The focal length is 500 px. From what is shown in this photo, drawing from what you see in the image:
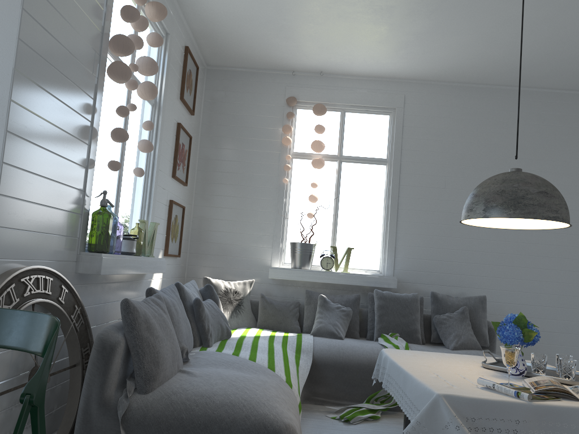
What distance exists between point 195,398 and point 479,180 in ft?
15.5

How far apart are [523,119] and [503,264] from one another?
1.81 m

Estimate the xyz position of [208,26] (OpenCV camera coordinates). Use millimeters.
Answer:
(-844, -2095, 5254)

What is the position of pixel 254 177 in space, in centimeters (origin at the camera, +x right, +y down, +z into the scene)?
(-43, -60, 621)

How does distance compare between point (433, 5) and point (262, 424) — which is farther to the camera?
point (433, 5)

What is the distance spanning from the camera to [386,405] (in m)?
4.42

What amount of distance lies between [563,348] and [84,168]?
222 inches

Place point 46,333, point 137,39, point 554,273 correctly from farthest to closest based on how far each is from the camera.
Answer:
point 554,273
point 137,39
point 46,333

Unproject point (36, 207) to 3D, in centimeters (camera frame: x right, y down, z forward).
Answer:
(-132, -10, 262)

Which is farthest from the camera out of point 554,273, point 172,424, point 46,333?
point 554,273

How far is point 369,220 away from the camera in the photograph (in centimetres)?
620

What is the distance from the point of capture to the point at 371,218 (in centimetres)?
620

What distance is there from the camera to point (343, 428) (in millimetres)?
3973

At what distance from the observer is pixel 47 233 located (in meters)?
2.75

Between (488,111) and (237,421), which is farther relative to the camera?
(488,111)

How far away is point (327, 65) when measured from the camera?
601 cm

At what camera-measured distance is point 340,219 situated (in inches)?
244

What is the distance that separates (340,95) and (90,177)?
3829 millimetres

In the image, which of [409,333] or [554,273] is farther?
[554,273]

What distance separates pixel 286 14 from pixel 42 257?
3375mm

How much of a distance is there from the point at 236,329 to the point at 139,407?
2.72 m

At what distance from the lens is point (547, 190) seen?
272cm

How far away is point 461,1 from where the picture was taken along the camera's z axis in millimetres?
4408
